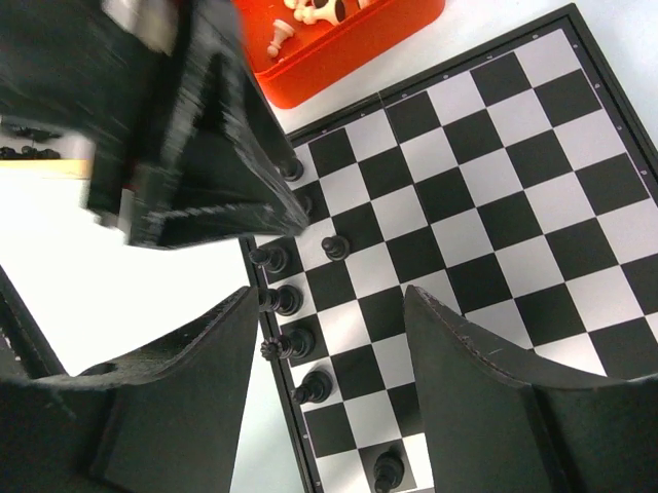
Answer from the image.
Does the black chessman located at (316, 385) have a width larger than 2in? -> no
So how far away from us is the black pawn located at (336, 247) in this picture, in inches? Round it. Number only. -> 12
